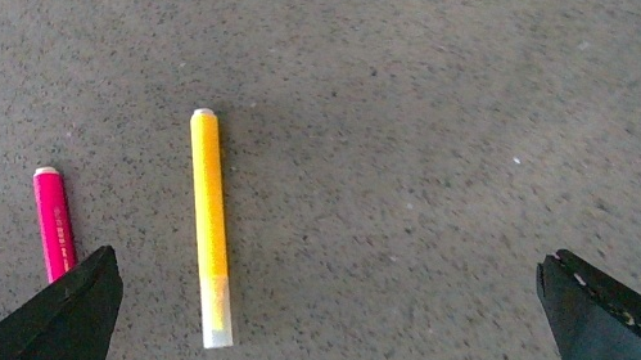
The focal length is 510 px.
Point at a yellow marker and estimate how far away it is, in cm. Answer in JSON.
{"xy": [217, 329], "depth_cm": 26.9}
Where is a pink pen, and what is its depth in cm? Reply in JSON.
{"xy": [54, 223], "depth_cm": 30.8}
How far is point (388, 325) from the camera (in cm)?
25.5
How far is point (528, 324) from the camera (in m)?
0.24
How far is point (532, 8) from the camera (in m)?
0.29
